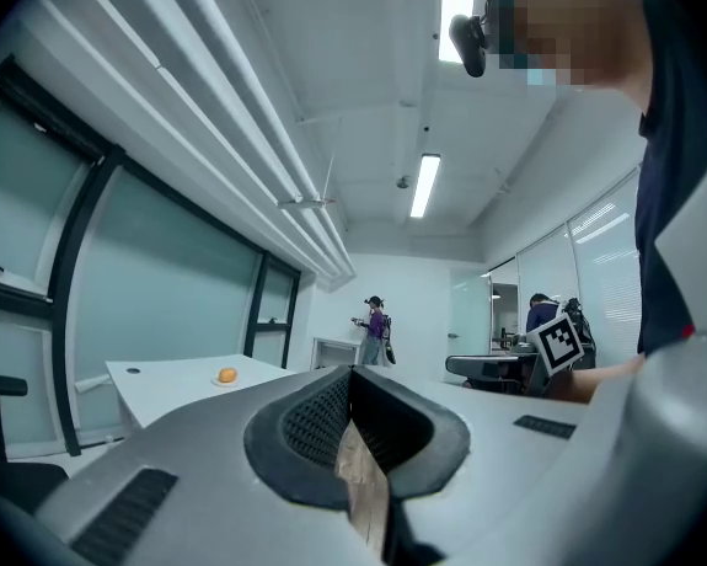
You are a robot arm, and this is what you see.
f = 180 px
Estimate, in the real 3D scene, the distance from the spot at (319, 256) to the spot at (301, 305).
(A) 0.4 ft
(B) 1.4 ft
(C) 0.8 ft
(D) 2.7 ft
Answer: D
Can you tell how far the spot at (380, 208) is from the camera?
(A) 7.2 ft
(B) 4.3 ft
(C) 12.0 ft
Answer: C
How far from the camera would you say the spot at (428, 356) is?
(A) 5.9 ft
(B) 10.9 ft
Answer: B
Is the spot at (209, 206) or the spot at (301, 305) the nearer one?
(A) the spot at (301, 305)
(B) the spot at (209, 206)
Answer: B
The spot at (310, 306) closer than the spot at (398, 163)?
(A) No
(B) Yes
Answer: A
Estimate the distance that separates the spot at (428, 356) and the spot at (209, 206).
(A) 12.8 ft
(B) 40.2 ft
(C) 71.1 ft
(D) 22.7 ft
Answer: A
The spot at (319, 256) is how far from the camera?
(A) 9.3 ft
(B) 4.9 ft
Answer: A
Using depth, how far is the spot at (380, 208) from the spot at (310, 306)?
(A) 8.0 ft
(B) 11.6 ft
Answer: A
